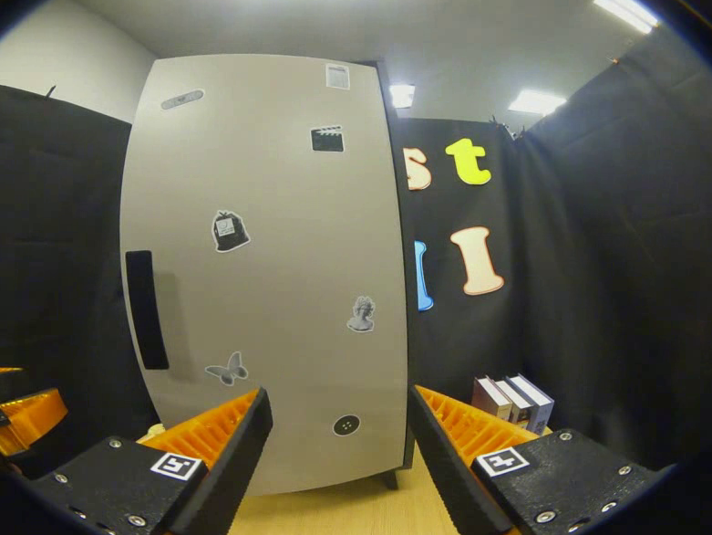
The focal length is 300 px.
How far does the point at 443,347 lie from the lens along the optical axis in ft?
2.88

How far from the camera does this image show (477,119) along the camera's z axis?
1.33 meters

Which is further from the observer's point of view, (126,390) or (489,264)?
(489,264)

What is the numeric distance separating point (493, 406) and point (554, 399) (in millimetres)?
591

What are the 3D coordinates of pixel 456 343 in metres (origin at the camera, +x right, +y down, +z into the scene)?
(0.329, 0.281, 0.885)

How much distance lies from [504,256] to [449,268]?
9.49 inches

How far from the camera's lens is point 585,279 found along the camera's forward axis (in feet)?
2.42

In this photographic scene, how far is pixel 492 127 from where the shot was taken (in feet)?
3.91

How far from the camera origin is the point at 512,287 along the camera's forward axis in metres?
0.95

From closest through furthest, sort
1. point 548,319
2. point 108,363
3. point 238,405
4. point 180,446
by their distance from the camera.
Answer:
point 180,446
point 238,405
point 108,363
point 548,319

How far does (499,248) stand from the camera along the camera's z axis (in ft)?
3.27

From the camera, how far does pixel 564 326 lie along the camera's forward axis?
78.7 centimetres

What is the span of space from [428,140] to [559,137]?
1.941 ft

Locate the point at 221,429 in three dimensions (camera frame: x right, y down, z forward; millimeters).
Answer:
(-56, 79, 96)

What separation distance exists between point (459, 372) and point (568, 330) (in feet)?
1.35

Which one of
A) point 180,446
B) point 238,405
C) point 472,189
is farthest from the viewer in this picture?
point 472,189

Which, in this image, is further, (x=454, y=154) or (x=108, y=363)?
(x=454, y=154)

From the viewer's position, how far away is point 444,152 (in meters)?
1.15

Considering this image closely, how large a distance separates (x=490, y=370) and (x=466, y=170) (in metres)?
0.90

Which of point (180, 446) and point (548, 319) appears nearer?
point (180, 446)

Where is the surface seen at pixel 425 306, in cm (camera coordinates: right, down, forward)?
(22.3, 14.1, 91.1)

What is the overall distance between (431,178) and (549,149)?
536 mm

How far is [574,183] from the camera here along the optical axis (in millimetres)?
777
